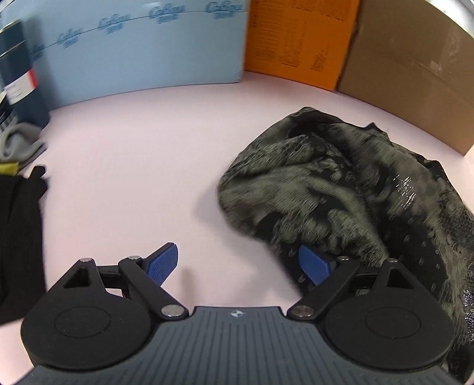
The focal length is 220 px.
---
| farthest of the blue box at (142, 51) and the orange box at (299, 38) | orange box |
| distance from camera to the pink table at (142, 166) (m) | 0.23 |
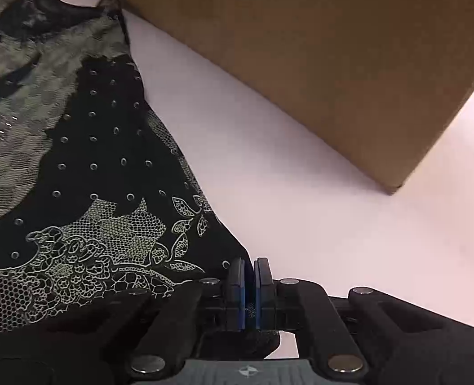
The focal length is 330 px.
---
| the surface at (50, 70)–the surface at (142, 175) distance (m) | 0.13 |
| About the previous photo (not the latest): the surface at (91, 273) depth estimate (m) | 0.08 |
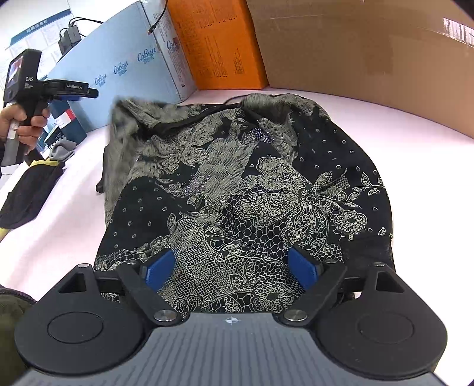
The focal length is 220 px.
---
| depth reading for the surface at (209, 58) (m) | 0.41 |
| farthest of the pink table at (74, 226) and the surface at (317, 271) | pink table at (74, 226) |
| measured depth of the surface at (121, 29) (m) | 0.35 |
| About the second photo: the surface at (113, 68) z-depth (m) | 0.22 |
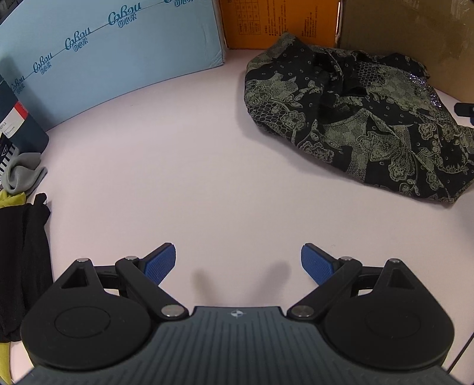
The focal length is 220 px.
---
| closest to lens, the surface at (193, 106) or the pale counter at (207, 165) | pale counter at (207, 165) |
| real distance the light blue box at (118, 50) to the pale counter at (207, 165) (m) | 0.24 |
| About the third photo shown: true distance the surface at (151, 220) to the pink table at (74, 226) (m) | 0.15 |
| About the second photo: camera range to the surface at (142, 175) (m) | 0.18 |
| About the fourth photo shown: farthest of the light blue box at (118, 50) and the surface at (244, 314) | light blue box at (118, 50) |
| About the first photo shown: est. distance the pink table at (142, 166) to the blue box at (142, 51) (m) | 0.21 |
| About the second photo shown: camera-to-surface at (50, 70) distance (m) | 0.22 |
